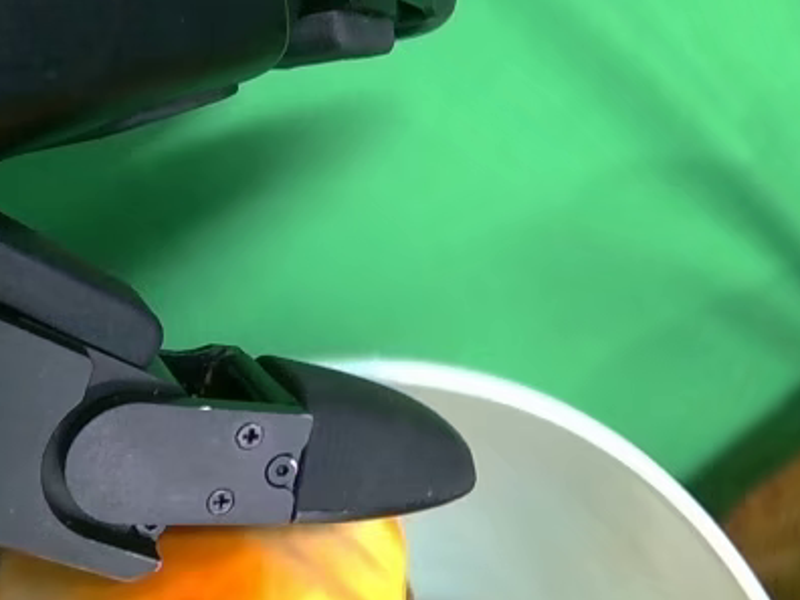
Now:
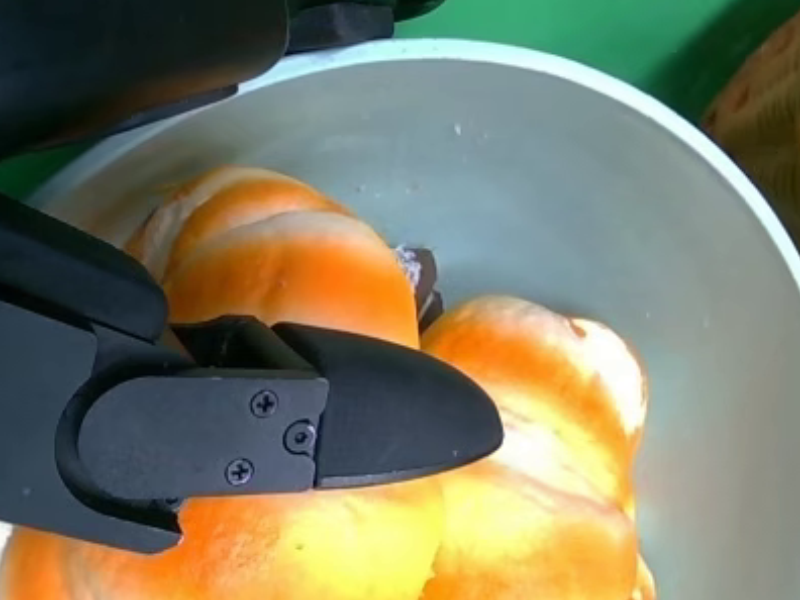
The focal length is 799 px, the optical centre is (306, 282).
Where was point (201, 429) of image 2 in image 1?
moved
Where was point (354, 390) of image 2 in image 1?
moved
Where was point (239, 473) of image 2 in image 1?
moved
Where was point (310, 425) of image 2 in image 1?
moved
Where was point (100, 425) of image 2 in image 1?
moved
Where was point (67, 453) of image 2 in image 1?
on the gripper
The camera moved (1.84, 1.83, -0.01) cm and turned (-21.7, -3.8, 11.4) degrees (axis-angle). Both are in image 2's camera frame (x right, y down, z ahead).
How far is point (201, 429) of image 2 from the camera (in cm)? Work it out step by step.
In image 1: it moved, so can't triangulate
Depth ≈ 10.9 cm
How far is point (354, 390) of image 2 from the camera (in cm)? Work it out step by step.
In image 1: it moved, so can't triangulate
Depth ≈ 11.9 cm
